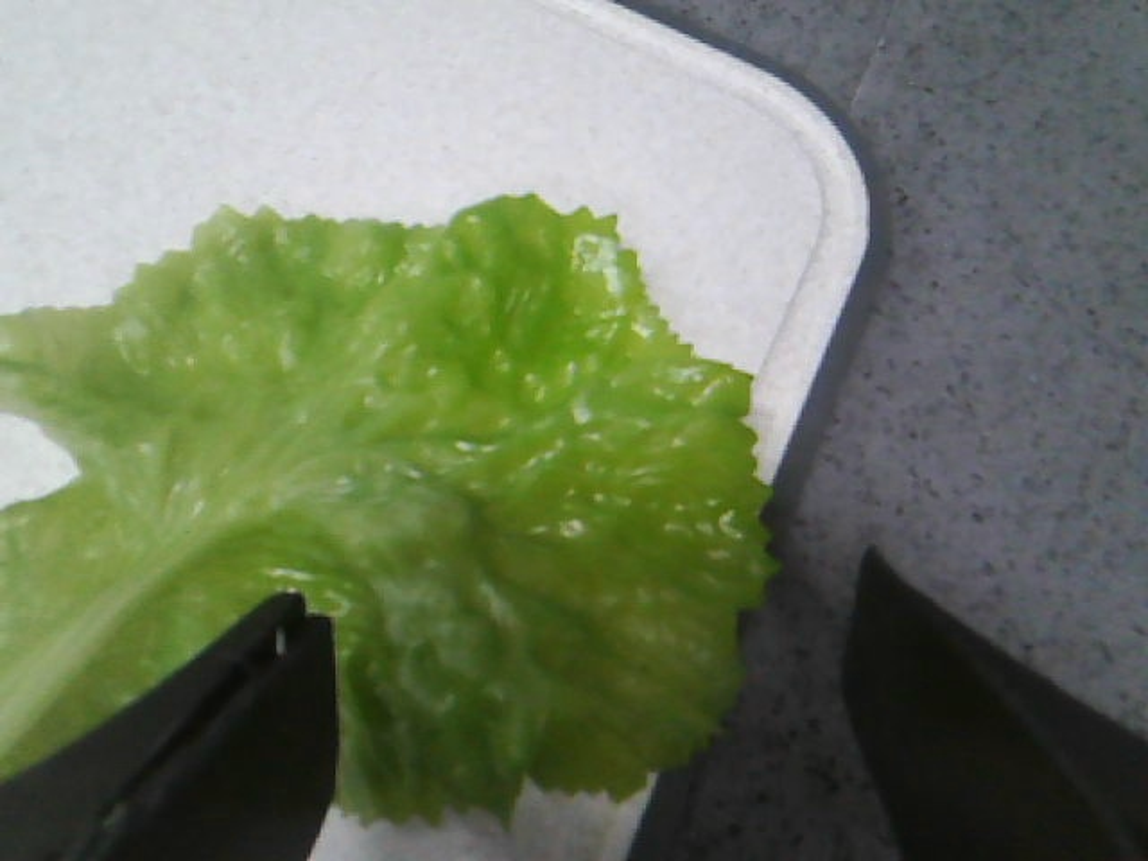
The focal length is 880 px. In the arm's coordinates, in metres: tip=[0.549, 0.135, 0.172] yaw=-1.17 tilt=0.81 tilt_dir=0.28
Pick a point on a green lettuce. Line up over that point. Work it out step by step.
Green lettuce: pixel (449, 431)
Spot straight below the gripper: (579, 669)
Gap right in the picture ≈ -0.021 m
Gap up in the picture ≈ 0.037 m
Picture right, in the arm's axes = (cos(yaw), sin(yaw)) = (cos(-1.17), sin(-1.17)) = (0.390, -0.921)
Picture up, in the arm's axes = (-sin(yaw), cos(yaw)) = (0.921, 0.390)
Move = gap right × picture right + gap up × picture up = -0.021 × (0.390, -0.921) + 0.037 × (0.921, 0.390) = (0.026, 0.034) m
Target = tip + move = (0.549, 0.135) + (0.026, 0.034) = (0.575, 0.169) m
Distance to move = √(0.026² + 0.034²) = 0.043 m
Lined up already (within 0.02 m)? 0.043 ≥ 0.02, so no
